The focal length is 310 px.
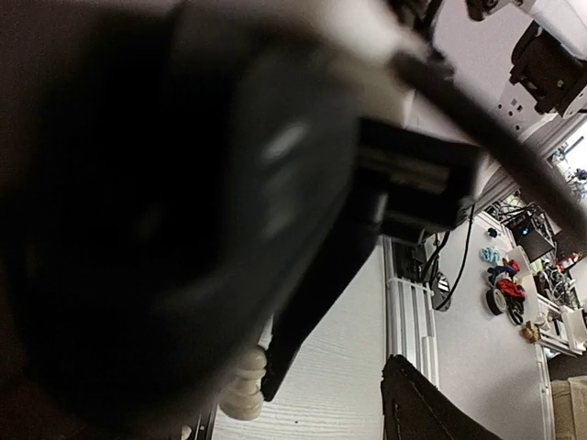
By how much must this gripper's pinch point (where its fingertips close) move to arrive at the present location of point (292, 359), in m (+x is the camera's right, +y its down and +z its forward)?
(0.003, -0.004, 0.004)

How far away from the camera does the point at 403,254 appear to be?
1.641 ft

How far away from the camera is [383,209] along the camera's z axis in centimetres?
7.9

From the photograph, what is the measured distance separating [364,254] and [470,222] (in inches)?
29.22

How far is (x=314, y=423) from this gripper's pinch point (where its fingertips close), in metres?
0.273

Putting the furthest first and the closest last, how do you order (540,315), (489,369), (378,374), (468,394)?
(540,315), (489,369), (468,394), (378,374)

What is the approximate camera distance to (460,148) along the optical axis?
0.073m

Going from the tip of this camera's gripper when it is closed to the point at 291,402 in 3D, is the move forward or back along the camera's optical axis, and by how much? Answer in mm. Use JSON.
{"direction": "forward", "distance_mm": 207}

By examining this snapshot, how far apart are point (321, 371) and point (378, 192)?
1.059ft

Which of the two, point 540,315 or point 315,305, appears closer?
point 315,305

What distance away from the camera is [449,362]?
0.420 metres

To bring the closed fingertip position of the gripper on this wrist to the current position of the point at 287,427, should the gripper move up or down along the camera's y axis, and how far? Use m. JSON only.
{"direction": "down", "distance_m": 0.175}

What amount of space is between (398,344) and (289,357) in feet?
1.198

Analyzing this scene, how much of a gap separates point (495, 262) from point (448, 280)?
0.244m

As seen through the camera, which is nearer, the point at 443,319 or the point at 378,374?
the point at 378,374

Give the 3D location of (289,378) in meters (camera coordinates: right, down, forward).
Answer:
(0.005, 0.182, 0.317)

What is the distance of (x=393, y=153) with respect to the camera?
77mm

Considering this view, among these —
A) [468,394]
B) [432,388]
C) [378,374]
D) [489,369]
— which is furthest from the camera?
[489,369]

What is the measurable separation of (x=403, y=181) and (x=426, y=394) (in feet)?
0.191

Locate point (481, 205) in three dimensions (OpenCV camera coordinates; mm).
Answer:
(490, -23, 671)

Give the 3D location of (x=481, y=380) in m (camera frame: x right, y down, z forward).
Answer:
(0.354, 0.298, 0.429)

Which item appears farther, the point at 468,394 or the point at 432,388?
the point at 468,394

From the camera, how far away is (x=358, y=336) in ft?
1.275

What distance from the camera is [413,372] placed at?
0.078 meters

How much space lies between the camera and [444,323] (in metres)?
0.463

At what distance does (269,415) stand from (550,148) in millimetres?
742

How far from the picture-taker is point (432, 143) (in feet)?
0.247
